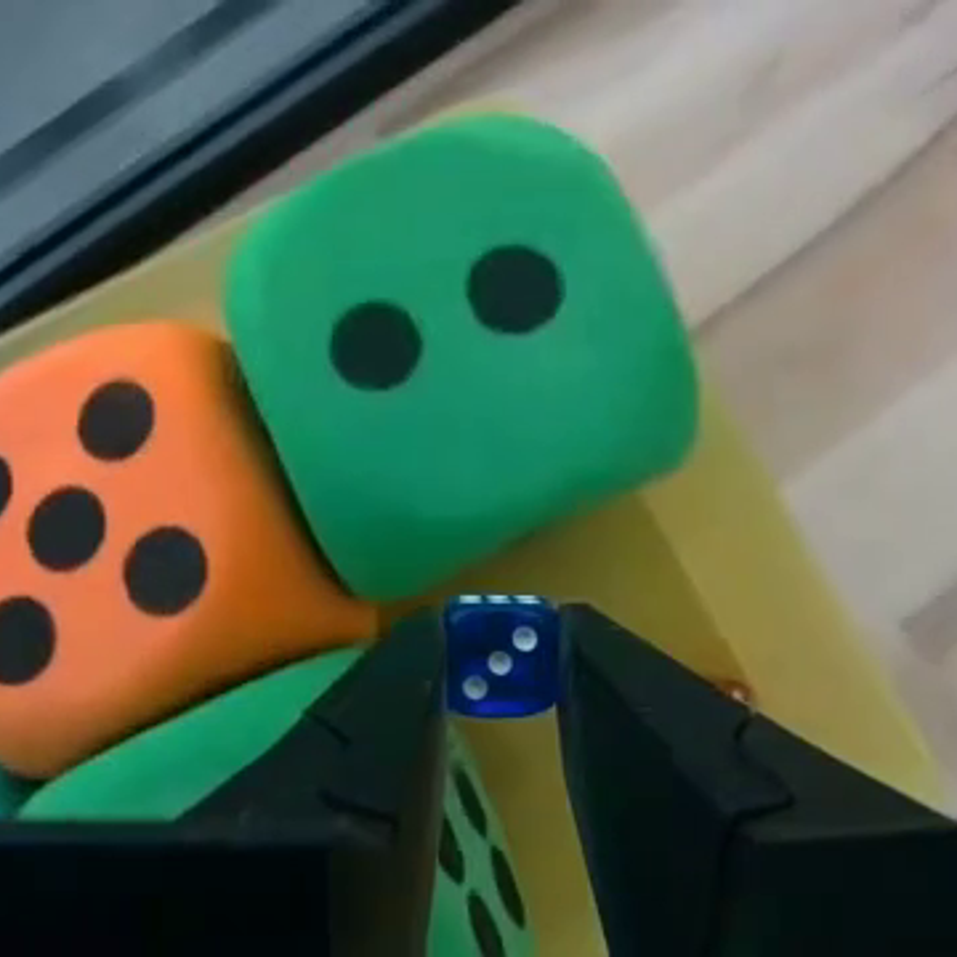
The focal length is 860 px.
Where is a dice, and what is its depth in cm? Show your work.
Pixel: (461, 344)
Edges: (271, 434), (649, 245)
Size in the image = √((649 - 271)² + (434 - 245)²) = 423 px
Actual size ≈ 7.6 cm
Depth = focal length · actual size / size in the image = 860 · 7.6 / 423 = 15.5 cm
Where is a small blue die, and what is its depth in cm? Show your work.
Pixel: (503, 626)
Edges: (501, 596), (501, 716)
Size in the image = 716 - 596 = 120 px
Actual size ≈ 1.5 cm
Depth = focal length · actual size / size in the image = 860 · 1.5 / 120 = 10.8 cm
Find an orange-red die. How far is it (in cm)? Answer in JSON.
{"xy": [112, 580], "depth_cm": 16.0}
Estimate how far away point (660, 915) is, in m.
0.07
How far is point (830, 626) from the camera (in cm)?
21.4
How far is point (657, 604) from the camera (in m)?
0.22
